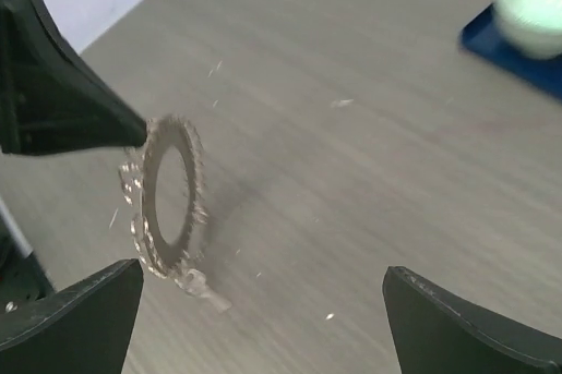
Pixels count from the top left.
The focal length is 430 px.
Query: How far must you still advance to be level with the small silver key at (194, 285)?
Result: Something like 13.6 cm.
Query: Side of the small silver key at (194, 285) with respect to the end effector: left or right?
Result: My answer: left.
